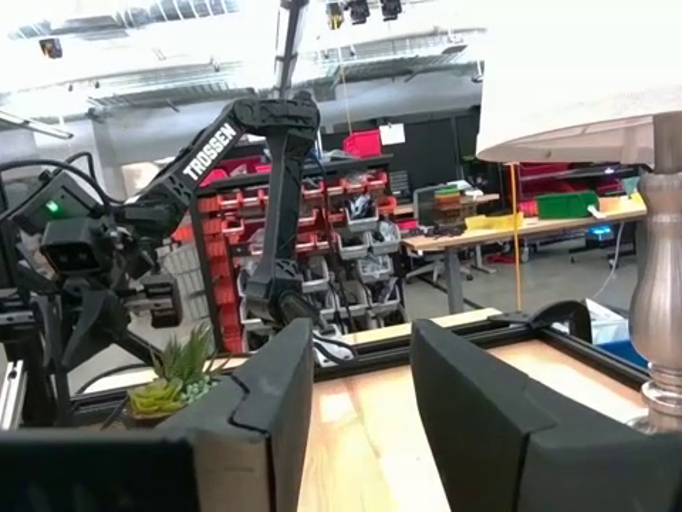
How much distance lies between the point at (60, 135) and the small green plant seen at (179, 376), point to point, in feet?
17
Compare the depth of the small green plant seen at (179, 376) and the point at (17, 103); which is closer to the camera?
small green plant seen at (179, 376)
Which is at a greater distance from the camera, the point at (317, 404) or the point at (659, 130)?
point at (317, 404)
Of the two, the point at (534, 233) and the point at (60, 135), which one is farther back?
point at (60, 135)
